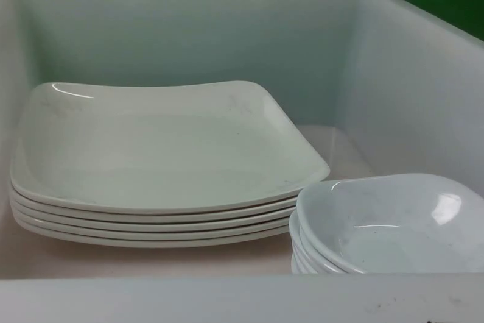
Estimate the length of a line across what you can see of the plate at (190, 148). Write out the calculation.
Real span ≈ 22.2 cm
Edges: (15, 149), (312, 147)
Span in pixels = √((312 - 15)² + (149 - 147)²) = 297 px
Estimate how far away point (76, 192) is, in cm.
39.8
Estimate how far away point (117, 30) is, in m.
0.519
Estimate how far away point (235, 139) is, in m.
0.479
